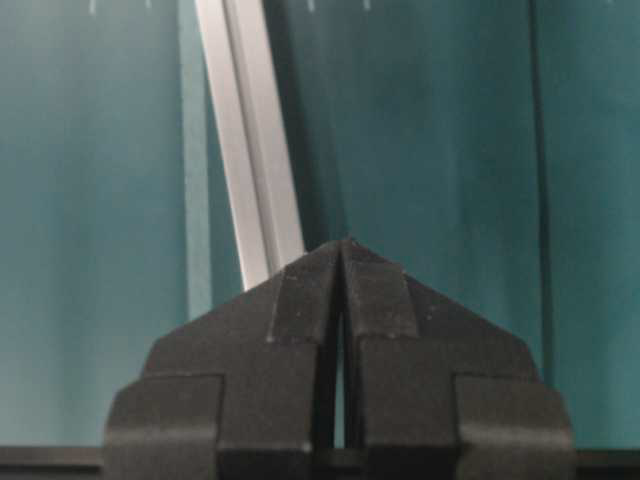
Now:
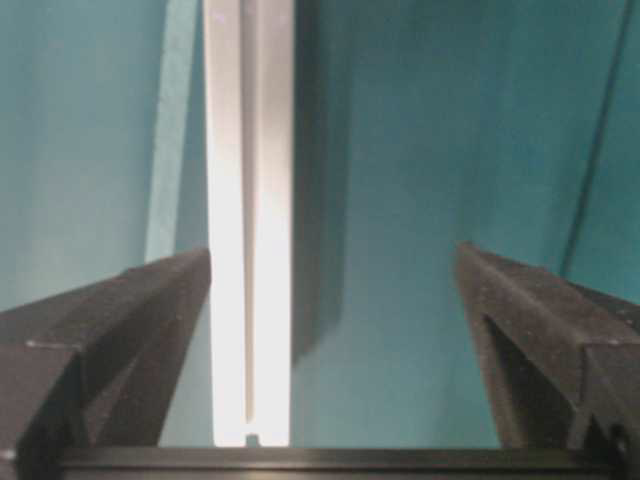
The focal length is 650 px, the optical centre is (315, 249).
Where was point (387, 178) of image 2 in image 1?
[366, 191]
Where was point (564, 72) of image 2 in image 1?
[483, 81]
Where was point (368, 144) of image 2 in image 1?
[344, 166]
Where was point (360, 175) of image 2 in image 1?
[343, 192]
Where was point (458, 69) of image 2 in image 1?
[400, 95]
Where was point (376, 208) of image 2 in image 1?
[363, 217]
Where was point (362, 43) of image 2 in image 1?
[322, 91]
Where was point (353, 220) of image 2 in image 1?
[346, 230]
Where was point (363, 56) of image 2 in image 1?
[325, 100]
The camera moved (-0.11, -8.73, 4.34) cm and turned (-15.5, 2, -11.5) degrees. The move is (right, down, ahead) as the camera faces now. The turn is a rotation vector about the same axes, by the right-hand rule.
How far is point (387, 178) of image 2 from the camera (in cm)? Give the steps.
Same point in image 1: (366, 191)
Lens distortion: small
Without the rotation = (366, 191) rotated by (15.5, -2, 11.5) degrees = (375, 16)
Disparity in y = 16 - 178 = -162 px
Pixels from centre = 16 - 249 = -233 px
Depth = (focal length · move down - pixels from centre · move ahead) / disparity = (650 · (-8.73) - (-233) · 4.34) / (-162) = (-5674.5 - (-1011.22)) / (-162) = -4663.28 / (-162) = 28.8 cm
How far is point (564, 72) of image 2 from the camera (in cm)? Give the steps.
Same point in image 1: (483, 81)
Lens distortion: small
Without the rotation = (483, 81) rotated by (15.5, -2, 11.5) degrees = (527, -81)
Disparity in y = -81 - 72 = -153 px
Pixels from centre = -81 - 249 = -330 px
Depth = (focal length · move down - pixels from centre · move ahead) / disparity = (650 · (-8.73) - (-330) · 4.34) / (-153) = (-5674.5 - (-1432.2)) / (-153) = -4242.3 / (-153) = 27.7 cm
